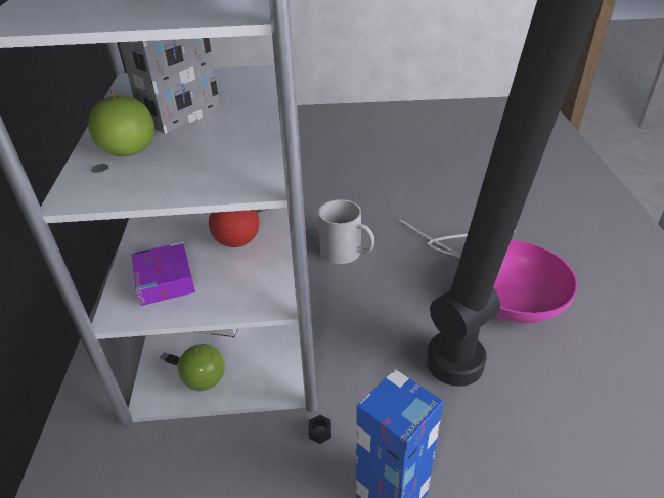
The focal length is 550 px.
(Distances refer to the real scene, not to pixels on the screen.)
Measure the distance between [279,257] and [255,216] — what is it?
6.9 cm

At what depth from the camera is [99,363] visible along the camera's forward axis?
0.710 m

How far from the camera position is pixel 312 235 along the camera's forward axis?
3.784ft

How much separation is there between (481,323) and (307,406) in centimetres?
28.1

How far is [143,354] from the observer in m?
0.898

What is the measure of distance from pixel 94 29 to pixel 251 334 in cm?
56.6

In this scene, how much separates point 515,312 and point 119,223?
124.9 centimetres

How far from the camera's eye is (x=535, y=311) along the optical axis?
95.8 cm

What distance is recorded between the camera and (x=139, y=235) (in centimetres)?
84.9

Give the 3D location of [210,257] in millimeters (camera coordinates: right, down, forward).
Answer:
(-178, 12, 803)

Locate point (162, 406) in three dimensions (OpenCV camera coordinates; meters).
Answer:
(-0.254, 0.236, 0.817)

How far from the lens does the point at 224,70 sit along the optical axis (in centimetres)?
88.9

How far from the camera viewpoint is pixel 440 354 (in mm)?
849

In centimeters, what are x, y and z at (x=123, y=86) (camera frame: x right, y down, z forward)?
(-32.0, -24.9, 84.5)

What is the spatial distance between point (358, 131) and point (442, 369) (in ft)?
2.836

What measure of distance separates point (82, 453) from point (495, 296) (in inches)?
24.68

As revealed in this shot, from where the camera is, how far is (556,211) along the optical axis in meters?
1.202

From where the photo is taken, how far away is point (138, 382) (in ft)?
2.796
